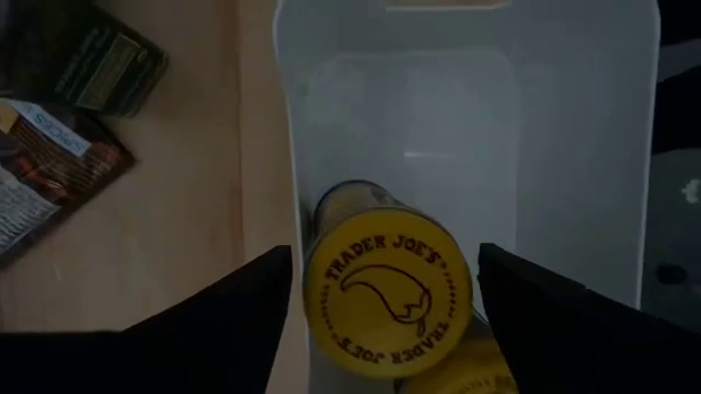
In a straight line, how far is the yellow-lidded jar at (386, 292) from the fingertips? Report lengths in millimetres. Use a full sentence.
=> From the fingertips, the distance to the yellow-lidded jar at (386, 292) comes to 13 millimetres.
